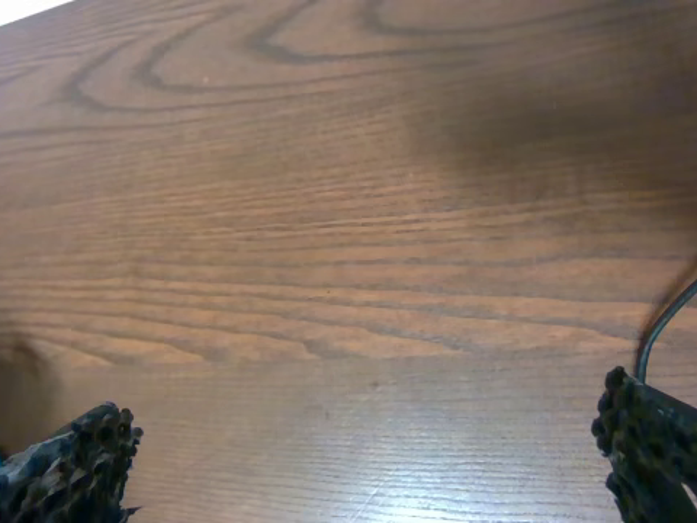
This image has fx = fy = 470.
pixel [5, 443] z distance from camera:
15.3 in
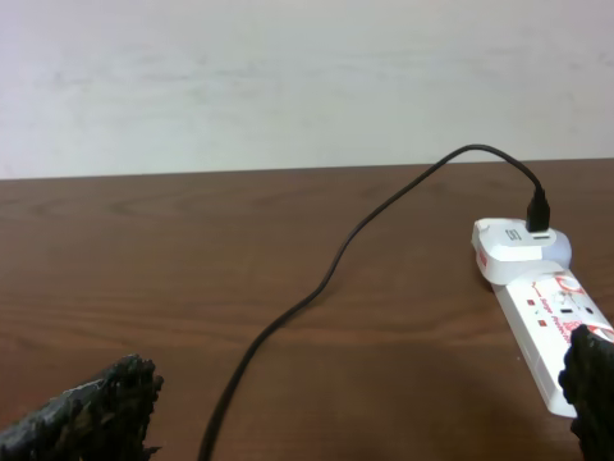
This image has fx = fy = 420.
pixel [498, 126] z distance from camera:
22.2 in
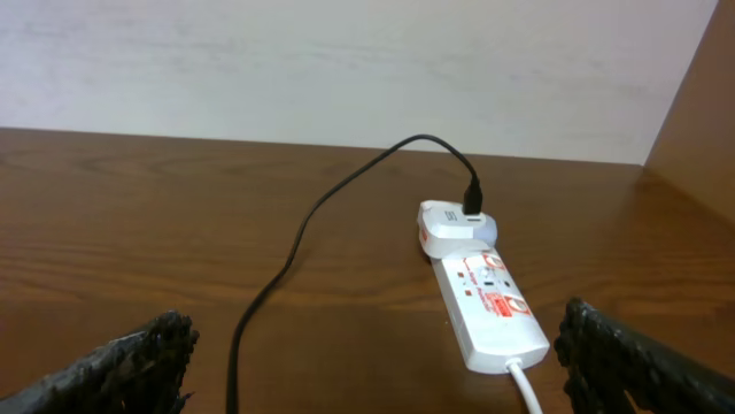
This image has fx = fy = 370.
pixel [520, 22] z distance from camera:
21.3 in
